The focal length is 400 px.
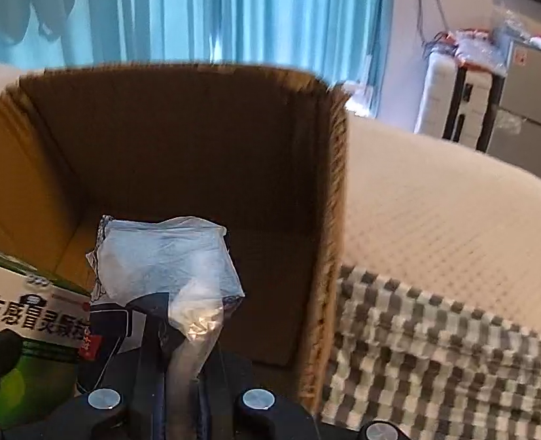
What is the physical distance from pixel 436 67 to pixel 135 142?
1.49 meters

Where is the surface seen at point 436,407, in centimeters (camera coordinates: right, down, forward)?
(11.9, 12.3, 23.8)

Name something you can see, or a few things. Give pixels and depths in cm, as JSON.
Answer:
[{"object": "plastic packet", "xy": [173, 274], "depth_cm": 10.5}]

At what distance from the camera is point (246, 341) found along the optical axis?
256mm

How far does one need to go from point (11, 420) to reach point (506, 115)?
1736 mm

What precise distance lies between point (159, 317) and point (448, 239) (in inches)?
11.41

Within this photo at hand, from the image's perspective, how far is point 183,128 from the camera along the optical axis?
236mm

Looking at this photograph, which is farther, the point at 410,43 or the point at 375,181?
the point at 410,43

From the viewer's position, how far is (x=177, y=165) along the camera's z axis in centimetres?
26.4

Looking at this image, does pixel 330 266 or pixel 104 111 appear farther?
pixel 104 111

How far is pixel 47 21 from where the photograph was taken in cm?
91.5

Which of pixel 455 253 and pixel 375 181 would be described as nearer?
pixel 455 253

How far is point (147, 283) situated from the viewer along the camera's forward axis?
0.10m

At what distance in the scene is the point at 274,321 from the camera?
0.26 m

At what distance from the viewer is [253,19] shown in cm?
199.0

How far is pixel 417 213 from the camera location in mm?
344

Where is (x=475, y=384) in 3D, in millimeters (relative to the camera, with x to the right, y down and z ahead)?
(146, 109, 235)

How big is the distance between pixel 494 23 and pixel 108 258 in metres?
2.02
